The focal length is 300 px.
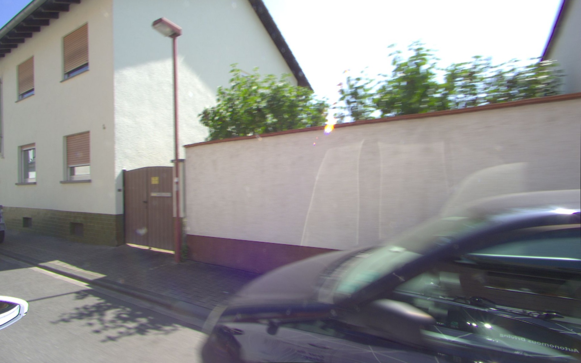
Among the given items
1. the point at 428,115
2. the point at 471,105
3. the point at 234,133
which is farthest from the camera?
the point at 234,133

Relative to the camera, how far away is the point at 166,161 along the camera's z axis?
835cm

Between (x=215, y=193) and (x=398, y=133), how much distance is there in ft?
10.9

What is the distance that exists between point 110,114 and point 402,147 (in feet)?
22.8

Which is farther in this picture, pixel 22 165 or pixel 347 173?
pixel 22 165

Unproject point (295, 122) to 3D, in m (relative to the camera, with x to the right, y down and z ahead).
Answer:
(0.07, -1.02, 4.91)

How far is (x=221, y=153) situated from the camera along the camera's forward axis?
5357 millimetres

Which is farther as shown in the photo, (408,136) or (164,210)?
(164,210)

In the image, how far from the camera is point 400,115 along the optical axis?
4.46 meters

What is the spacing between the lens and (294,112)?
4989 millimetres

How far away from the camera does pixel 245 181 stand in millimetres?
5093

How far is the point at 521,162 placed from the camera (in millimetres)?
3167

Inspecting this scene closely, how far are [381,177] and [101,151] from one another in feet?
23.2

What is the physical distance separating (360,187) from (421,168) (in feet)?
2.66

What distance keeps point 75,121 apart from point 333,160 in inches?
309

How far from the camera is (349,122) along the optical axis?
434 centimetres

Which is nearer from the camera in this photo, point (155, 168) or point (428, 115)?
point (428, 115)

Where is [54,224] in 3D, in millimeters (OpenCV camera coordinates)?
(-7254, 1095, 9097)

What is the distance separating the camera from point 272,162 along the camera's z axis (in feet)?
15.9

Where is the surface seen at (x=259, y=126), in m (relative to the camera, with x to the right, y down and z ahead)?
(-0.57, -1.06, 5.43)

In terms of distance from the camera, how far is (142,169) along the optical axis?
696 cm

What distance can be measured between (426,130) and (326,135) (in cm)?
133

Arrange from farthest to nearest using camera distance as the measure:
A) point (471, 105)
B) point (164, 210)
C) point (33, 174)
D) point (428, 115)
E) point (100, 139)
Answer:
1. point (33, 174)
2. point (100, 139)
3. point (164, 210)
4. point (471, 105)
5. point (428, 115)
